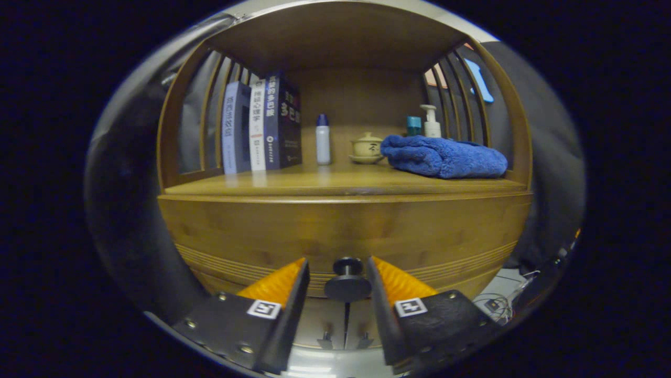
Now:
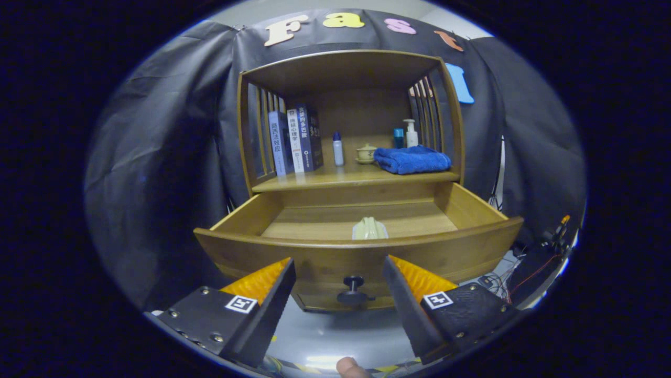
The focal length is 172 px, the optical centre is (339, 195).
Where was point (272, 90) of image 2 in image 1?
[241, 60]
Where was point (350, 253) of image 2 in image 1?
moved
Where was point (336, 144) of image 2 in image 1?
[321, 130]
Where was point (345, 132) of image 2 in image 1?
[335, 118]
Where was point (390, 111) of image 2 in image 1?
[400, 97]
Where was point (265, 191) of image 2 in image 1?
[187, 200]
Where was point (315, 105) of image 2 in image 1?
[299, 84]
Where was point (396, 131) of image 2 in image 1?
[410, 119]
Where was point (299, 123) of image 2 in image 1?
[266, 96]
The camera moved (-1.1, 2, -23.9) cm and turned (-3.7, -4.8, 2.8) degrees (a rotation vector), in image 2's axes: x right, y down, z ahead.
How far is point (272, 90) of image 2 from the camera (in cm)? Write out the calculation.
Same point in image 1: (241, 60)
Lens distortion: too large to triangulate
Estimated depth ≈ 45.4 cm
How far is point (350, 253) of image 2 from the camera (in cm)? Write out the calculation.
Same point in image 1: it moved, so can't triangulate
Estimated depth ≈ 15.9 cm
